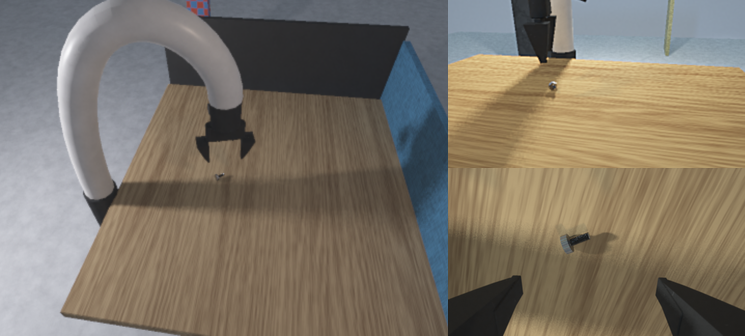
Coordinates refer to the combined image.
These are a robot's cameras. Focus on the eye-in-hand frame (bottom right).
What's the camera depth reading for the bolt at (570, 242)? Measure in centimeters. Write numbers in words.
Nineteen centimetres.
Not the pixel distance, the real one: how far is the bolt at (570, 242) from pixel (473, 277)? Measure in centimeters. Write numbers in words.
Twelve centimetres.
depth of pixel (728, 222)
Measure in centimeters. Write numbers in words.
Nineteen centimetres.
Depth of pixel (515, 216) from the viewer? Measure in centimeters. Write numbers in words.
Nineteen centimetres.
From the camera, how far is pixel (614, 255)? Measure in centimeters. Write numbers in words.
Twenty centimetres.
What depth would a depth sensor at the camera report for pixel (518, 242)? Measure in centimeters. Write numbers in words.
Twenty centimetres.
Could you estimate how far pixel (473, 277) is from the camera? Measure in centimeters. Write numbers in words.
Twenty-one centimetres.
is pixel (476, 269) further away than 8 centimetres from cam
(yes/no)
Yes.
